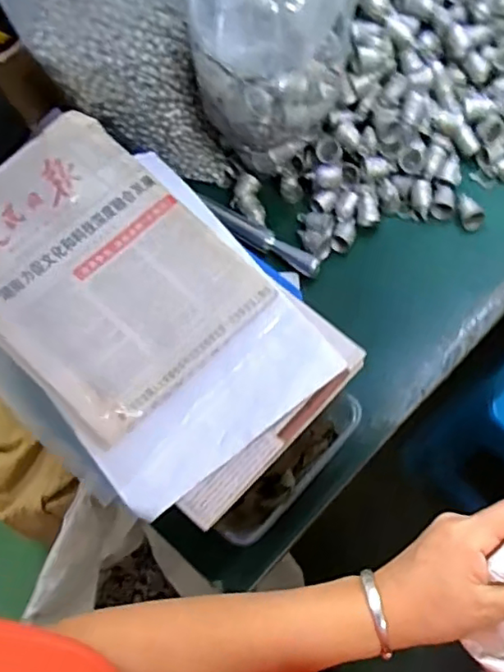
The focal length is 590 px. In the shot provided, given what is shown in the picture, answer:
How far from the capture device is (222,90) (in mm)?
572

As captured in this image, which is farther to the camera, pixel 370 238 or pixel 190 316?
pixel 370 238

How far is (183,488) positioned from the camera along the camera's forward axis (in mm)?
472

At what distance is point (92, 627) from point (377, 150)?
0.53m

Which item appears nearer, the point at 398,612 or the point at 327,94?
the point at 398,612

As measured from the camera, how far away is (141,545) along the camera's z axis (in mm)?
1134

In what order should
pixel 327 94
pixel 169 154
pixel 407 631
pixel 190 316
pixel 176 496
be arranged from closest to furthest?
pixel 407 631
pixel 176 496
pixel 190 316
pixel 327 94
pixel 169 154

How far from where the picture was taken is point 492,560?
0.965 feet

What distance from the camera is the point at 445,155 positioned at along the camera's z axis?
2.119ft

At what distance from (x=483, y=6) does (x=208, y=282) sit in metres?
0.42

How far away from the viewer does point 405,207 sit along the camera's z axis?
64.5 centimetres

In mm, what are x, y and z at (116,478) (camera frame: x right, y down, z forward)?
(-105, 120, 489)

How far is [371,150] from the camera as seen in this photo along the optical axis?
63.9 centimetres

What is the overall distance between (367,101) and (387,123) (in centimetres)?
3.1

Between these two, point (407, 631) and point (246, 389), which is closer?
point (407, 631)

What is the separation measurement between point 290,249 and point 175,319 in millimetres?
163

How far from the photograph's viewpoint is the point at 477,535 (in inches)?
11.81

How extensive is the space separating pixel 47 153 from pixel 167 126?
0.12 metres

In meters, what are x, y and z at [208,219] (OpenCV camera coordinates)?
(-0.033, -0.098, 0.576)

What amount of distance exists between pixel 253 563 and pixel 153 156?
39.9 cm

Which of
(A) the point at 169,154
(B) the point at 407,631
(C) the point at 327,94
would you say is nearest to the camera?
(B) the point at 407,631

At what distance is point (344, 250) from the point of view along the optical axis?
64.5 centimetres

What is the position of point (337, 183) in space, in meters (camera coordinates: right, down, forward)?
(0.096, -0.152, 0.643)
